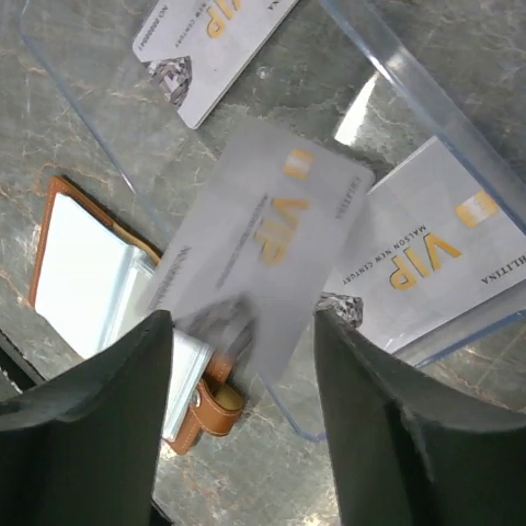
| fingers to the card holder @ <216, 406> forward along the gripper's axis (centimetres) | 1.6 |
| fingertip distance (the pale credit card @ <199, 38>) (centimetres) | 13.8 |
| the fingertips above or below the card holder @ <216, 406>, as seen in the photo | above |
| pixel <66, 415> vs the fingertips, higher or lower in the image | lower |
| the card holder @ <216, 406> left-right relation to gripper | left |
